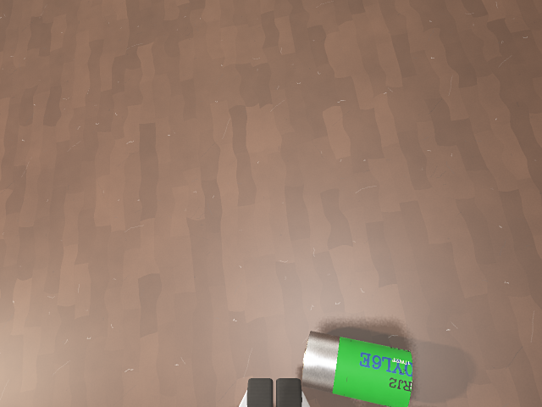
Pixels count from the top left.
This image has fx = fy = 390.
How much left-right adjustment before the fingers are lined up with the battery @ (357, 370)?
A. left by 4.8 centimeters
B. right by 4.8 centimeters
B
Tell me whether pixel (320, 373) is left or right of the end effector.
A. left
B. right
B
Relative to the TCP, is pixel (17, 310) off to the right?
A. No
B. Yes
A
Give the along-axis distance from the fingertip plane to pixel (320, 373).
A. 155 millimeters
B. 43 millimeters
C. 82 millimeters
C
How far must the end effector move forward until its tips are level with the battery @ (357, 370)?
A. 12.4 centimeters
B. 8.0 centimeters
B
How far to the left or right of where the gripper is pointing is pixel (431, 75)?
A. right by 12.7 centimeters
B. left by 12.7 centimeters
A
